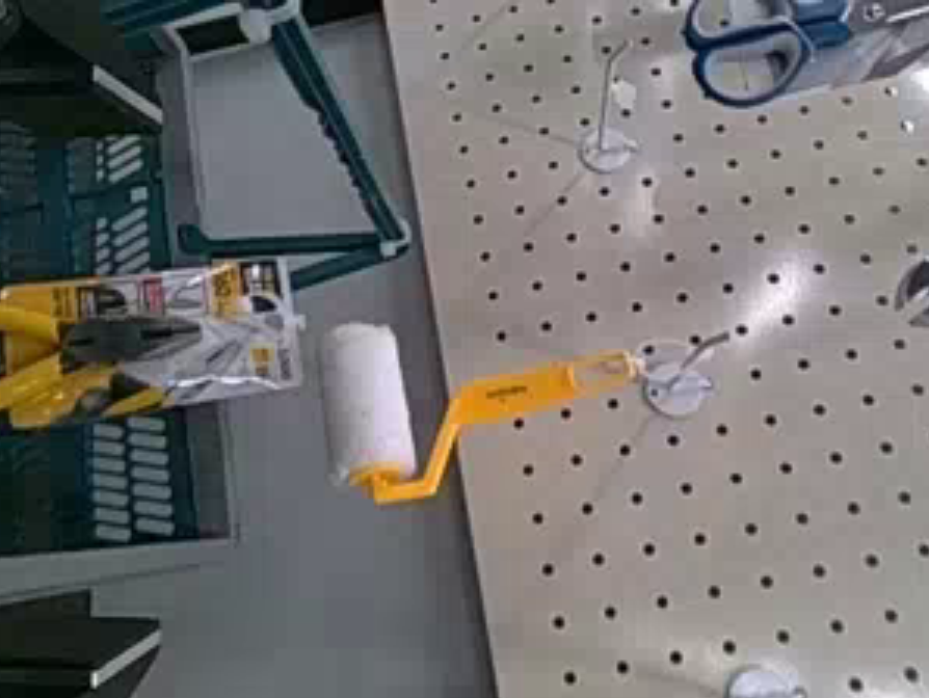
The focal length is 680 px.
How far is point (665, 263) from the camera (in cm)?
43.2
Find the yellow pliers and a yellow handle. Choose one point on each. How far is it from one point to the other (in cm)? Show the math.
Yellow pliers: pixel (76, 387), depth ≈ 31.7 cm
Yellow handle: pixel (497, 397), depth ≈ 34.5 cm
Difference in the image plane ≈ 19.9 cm
Depth difference = 34.5 − 31.7 = 2.8 cm
Distance = √(difference in the image plane² + depth difference²) = √(19.9² + 2.8²) = 20.1 cm
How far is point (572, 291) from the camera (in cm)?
43.4
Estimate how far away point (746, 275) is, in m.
0.42
